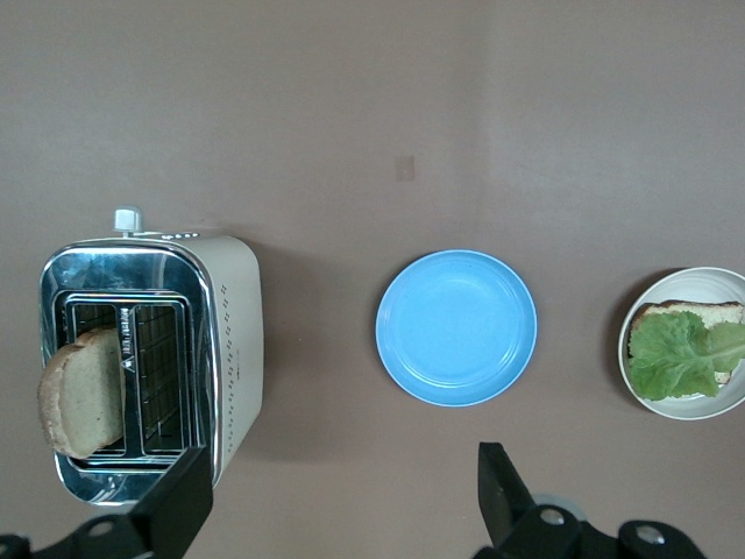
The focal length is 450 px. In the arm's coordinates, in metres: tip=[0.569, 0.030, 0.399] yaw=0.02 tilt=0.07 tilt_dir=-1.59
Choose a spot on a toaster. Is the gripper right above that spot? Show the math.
Toaster: pixel (179, 294)
Spot straight below the gripper: (369, 282)
Gap right in the picture ≈ -0.158 m
Gap up in the picture ≈ 0.022 m (measured parallel to the ground, though from here the point appears below the landing spot)
Picture right, in the arm's axes = (cos(yaw), sin(yaw)) = (cos(0.02), sin(0.02)) = (1.000, 0.020)
Picture up, in the arm's axes = (-sin(yaw), cos(yaw)) = (-0.020, 1.000)
Move = gap right × picture right + gap up × picture up = -0.158 × (1.000, 0.020) + 0.022 × (-0.020, 1.000) = (-0.158, 0.019) m
New position = tip + move = (0.569, 0.030) + (-0.158, 0.019) = (0.411, 0.049) m
Distance to move = √((-0.158)² + 0.019²) = 0.159 m
Lined up (within 0.02 m)? 0.159 ≥ 0.02, so no
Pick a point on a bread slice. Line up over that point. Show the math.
Bread slice: pixel (82, 379)
Spot straight below the gripper: (369, 282)
Gap right in the picture ≈ -0.237 m
Gap up in the picture ≈ -0.045 m
Picture right, in the arm's axes = (cos(yaw), sin(yaw)) = (cos(0.02), sin(0.02)) = (1.000, 0.020)
Picture up, in the arm's axes = (-sin(yaw), cos(yaw)) = (-0.020, 1.000)
Move = gap right × picture right + gap up × picture up = -0.237 × (1.000, 0.020) + (-0.045) × (-0.020, 1.000) = (-0.236, -0.050) m
New position = tip + move = (0.569, 0.030) + (-0.236, -0.050) = (0.333, -0.020) m
Distance to move = √((-0.236)² + (-0.050)²) = 0.241 m
Lined up before the move (within 0.02 m)? 0.241 ≥ 0.02, so no
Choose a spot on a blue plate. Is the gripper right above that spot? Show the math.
Blue plate: pixel (456, 326)
Spot straight below the gripper: (369, 282)
Gap right in the picture ≈ 0.110 m
Gap up in the picture ≈ -0.057 m
Picture right, in the arm's axes = (cos(yaw), sin(yaw)) = (cos(0.02), sin(0.02)) = (1.000, 0.020)
Picture up, in the arm's axes = (-sin(yaw), cos(yaw)) = (-0.020, 1.000)
Move = gap right × picture right + gap up × picture up = 0.110 × (1.000, 0.020) + (-0.057) × (-0.020, 1.000) = (0.111, -0.055) m
New position = tip + move = (0.569, 0.030) + (0.111, -0.055) = (0.680, -0.025) m
Distance to move = √(0.111² + (-0.055)²) = 0.124 m
Lined up (within 0.02 m)? 0.124 ≥ 0.02, so no
